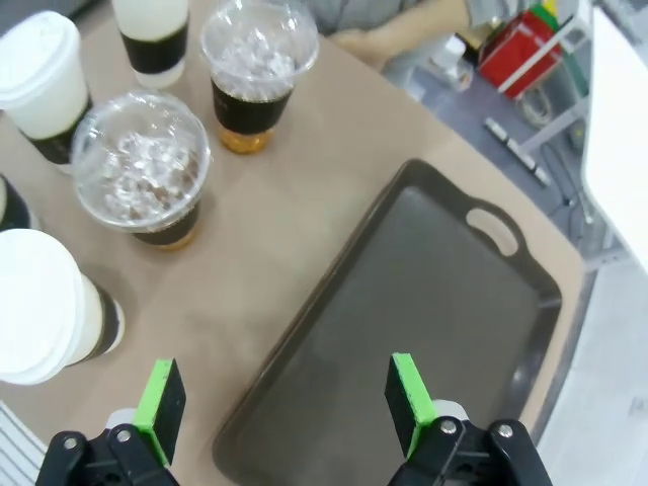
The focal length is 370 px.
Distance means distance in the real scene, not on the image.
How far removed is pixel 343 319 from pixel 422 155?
0.231 meters

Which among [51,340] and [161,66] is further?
[161,66]

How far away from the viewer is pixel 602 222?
1977mm

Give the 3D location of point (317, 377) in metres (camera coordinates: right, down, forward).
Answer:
(-0.007, 0.121, 0.342)

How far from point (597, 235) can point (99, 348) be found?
2605 mm

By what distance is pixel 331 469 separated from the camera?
1.056 feet

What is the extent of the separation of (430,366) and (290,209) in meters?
0.227

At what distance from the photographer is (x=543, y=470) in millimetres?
68

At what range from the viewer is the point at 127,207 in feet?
0.613

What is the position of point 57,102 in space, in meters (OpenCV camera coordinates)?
(-0.206, -0.115, 0.211)

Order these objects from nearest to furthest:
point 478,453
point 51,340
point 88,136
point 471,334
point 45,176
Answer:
point 478,453 → point 51,340 → point 88,136 → point 45,176 → point 471,334

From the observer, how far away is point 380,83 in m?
0.451

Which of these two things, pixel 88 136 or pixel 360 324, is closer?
pixel 88 136

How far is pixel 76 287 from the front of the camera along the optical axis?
0.549 feet

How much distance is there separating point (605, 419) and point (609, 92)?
4.546 feet

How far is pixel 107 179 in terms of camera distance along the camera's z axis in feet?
0.614

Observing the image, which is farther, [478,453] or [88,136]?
[88,136]

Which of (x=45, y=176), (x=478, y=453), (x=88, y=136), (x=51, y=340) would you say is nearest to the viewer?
(x=478, y=453)

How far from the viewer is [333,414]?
337 millimetres

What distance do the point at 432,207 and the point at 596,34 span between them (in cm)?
115.6

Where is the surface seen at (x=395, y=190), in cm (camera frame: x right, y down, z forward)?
(7.8, -6.7, 39.4)

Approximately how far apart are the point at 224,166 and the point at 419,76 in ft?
5.678

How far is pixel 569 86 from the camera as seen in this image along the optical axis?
219.1 cm
